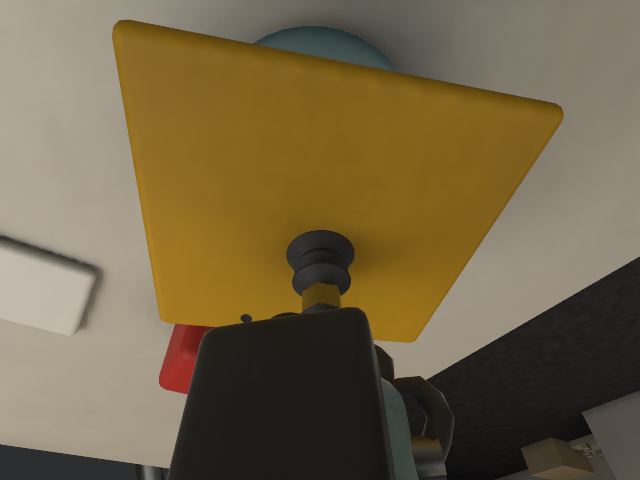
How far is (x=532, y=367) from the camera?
75.74 inches

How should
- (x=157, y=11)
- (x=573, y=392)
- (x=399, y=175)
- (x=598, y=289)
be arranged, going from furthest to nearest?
1. (x=573, y=392)
2. (x=598, y=289)
3. (x=157, y=11)
4. (x=399, y=175)

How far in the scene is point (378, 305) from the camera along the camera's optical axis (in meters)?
0.16

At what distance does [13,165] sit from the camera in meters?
0.20

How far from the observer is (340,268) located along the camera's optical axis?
121mm

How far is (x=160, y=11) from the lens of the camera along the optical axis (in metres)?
0.15

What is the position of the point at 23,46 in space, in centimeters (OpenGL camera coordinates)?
(-13.1, 8.5, -16.3)

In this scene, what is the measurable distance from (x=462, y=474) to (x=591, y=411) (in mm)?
1436

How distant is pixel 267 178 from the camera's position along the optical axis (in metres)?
0.11

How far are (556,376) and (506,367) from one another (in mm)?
330

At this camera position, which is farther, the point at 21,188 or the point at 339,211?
the point at 21,188

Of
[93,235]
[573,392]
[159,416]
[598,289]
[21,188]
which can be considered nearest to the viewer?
[21,188]

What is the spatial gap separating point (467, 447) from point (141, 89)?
10.844 feet

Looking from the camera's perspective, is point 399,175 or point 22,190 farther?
point 22,190

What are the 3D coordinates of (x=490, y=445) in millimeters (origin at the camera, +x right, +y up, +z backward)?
(1261, -1520, -2739)

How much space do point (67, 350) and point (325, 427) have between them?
37.3cm

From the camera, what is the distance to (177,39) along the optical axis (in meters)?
0.09

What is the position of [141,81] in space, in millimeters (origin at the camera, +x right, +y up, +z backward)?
(-44, 39, -92)

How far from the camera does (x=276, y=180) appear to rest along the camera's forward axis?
11.3cm

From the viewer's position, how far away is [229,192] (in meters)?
0.12

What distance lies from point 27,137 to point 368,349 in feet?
0.72

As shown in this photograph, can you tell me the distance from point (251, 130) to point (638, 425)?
9.488 feet

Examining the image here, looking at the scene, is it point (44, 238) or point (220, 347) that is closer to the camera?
point (220, 347)
